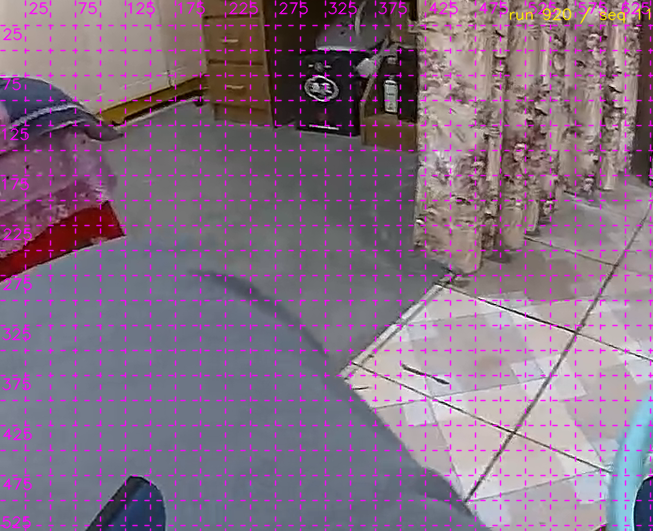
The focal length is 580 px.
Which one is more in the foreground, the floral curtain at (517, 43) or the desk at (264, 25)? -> The floral curtain.
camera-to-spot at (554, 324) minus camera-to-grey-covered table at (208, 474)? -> 83.7 cm.
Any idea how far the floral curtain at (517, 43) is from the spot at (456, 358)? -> 61.2 cm.
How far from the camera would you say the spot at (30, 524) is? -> 21.3 cm.
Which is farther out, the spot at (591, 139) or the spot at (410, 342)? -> The spot at (591, 139).
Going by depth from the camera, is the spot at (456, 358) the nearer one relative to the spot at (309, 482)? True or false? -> False.
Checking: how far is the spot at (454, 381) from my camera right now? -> 96.8 cm.
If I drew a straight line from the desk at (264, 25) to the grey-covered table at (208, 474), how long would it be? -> 211.5 cm.
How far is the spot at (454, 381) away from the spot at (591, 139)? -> 78.5 cm.
